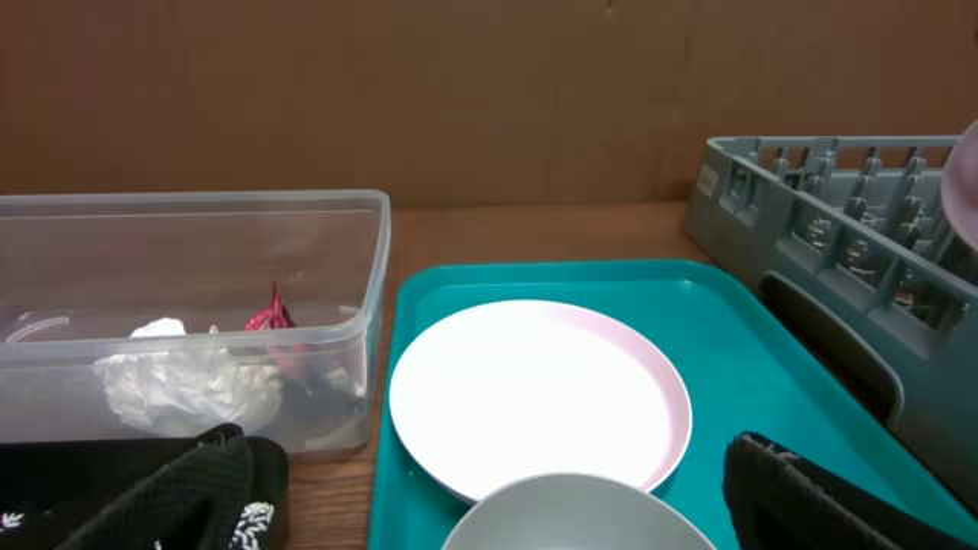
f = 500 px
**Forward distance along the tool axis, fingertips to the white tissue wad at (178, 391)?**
About 12.3 centimeters.

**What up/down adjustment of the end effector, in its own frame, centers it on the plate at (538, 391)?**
Down 14.2 centimeters.

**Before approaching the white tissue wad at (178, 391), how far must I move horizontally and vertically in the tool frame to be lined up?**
Left 15.4 centimeters and down 8.6 centimeters.

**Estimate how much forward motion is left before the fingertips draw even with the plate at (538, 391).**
About 19.3 centimeters.

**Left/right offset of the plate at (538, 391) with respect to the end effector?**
Right 3.3 centimeters.

